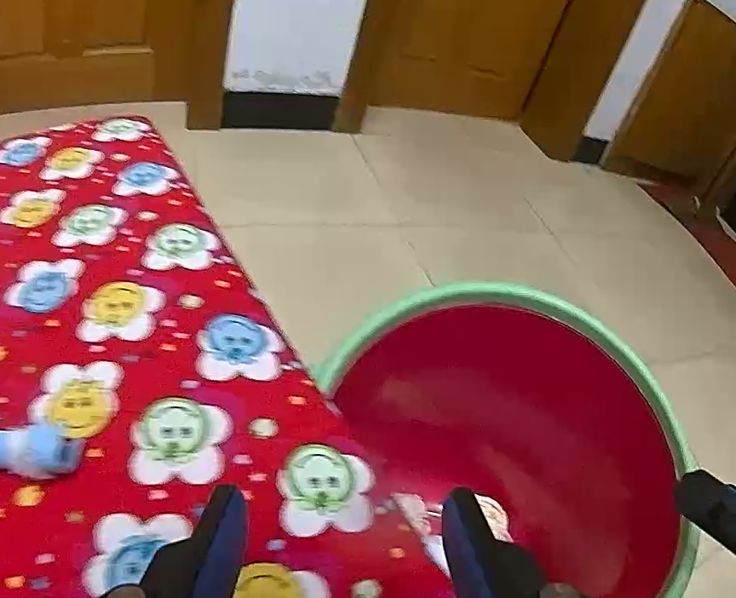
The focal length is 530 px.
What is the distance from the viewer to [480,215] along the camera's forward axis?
1.463 meters

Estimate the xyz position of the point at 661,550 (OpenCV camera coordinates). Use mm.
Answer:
(177, 142, 249)

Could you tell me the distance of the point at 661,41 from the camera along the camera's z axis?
160.5 cm

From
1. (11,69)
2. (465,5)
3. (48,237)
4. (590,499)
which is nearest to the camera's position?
(48,237)

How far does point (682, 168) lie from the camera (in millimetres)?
2119

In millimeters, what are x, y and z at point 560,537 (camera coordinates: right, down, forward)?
(164, 196, 387)

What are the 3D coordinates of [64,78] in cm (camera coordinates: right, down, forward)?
(-92.8, -72.0, 133.8)

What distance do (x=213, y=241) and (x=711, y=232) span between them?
2.393m

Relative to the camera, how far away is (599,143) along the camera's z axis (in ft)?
6.398

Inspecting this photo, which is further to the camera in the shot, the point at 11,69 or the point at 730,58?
the point at 730,58

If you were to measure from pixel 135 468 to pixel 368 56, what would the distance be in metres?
1.502

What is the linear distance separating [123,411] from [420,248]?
1.133 metres

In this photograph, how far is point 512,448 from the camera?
1.371ft

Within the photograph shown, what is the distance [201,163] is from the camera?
1328 mm

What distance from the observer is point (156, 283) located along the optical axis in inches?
9.28

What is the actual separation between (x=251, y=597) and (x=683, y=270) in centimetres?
190.7

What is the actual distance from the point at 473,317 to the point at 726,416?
1.249 metres

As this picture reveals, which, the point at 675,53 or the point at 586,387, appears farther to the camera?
the point at 675,53

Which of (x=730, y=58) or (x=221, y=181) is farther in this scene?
(x=730, y=58)

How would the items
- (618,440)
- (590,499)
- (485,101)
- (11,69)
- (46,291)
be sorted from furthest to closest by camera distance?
(485,101) → (11,69) → (590,499) → (618,440) → (46,291)

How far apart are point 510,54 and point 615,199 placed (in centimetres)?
68.6

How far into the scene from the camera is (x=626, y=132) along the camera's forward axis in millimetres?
1905

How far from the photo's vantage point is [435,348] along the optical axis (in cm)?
35.1
